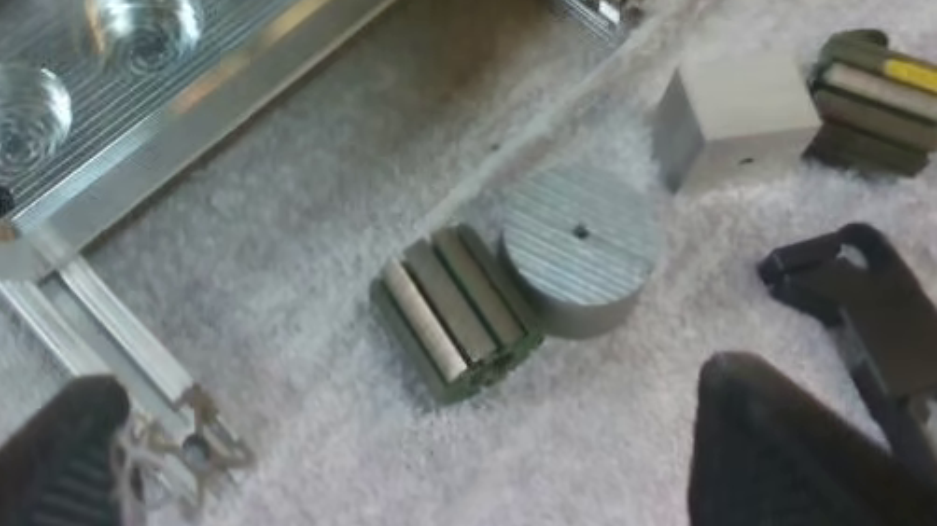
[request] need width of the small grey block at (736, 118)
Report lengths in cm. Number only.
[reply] 5.1
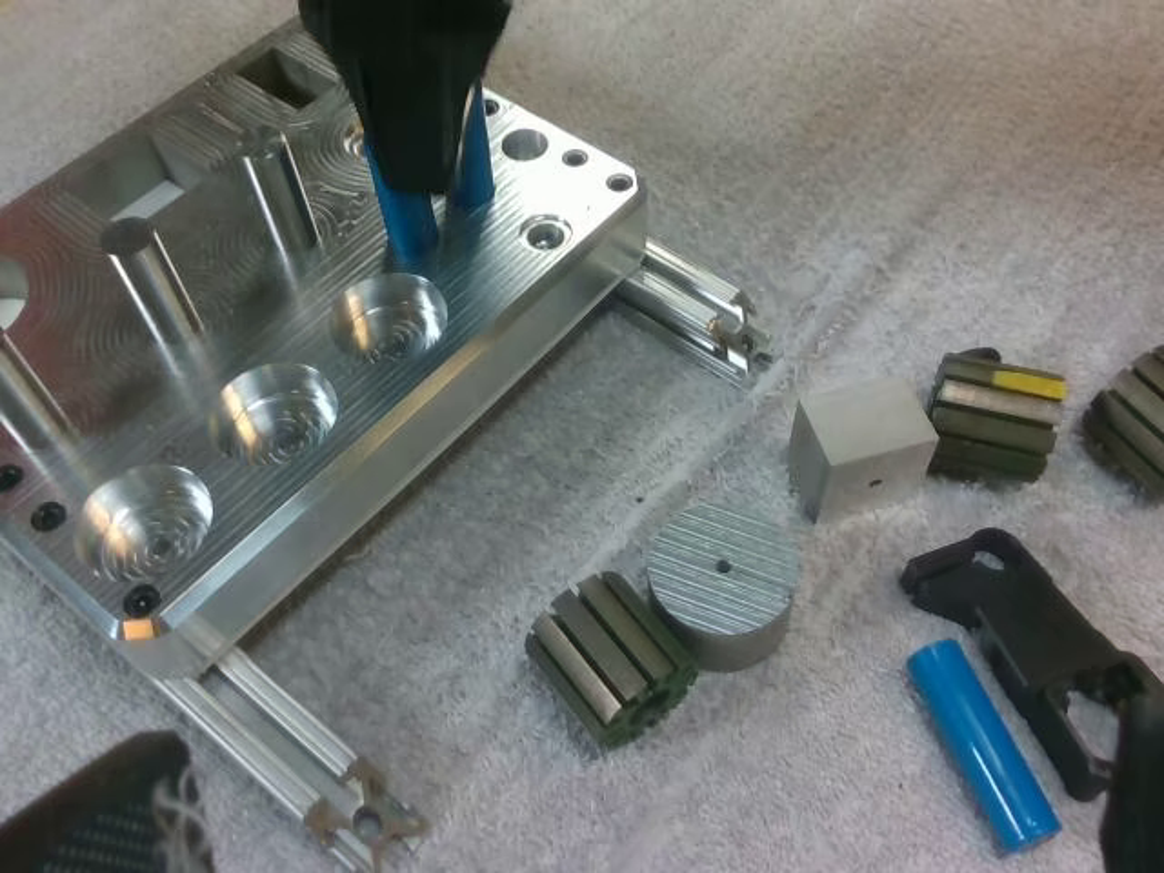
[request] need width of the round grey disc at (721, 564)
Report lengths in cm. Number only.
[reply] 4.5
